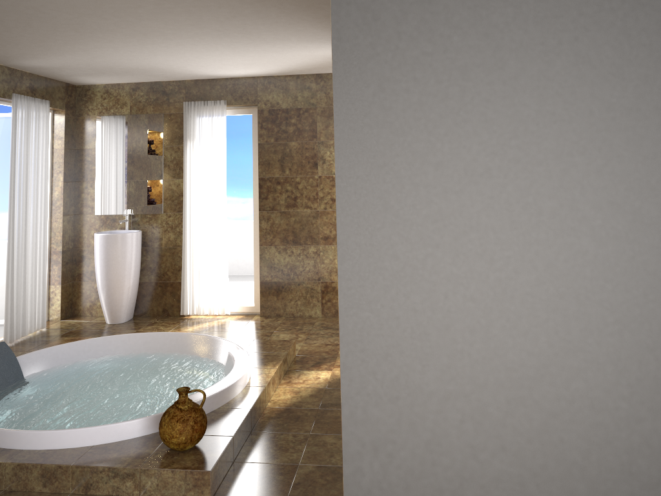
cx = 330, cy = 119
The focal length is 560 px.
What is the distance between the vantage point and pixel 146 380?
12.3 feet

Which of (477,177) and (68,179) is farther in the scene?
(68,179)

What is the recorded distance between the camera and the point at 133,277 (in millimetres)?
5653

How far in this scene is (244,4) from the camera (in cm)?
349

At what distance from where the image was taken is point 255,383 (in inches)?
139

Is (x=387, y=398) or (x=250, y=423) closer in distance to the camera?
(x=387, y=398)

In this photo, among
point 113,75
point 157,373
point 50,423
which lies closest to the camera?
point 50,423

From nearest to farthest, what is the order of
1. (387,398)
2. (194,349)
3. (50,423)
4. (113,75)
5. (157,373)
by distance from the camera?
(387,398)
(50,423)
(157,373)
(194,349)
(113,75)

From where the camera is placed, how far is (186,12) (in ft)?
11.9

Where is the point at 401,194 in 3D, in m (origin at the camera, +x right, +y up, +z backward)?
(0.24, -0.25, -1.89)

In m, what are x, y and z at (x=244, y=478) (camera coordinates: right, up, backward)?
(-0.41, -1.71, -2.66)

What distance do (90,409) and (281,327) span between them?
222cm

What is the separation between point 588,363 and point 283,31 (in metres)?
3.02

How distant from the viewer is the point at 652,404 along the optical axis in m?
1.73

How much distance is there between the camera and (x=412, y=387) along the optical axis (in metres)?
1.83

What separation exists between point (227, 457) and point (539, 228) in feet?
6.46

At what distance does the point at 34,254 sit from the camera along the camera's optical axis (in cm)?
533

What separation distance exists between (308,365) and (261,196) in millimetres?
2021

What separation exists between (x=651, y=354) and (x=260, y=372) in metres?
2.65

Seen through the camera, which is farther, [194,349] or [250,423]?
[194,349]

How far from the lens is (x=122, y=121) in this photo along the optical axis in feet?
20.0

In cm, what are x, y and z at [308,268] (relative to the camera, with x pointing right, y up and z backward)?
(-22, -153, -570)

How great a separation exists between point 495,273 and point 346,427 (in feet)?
2.32
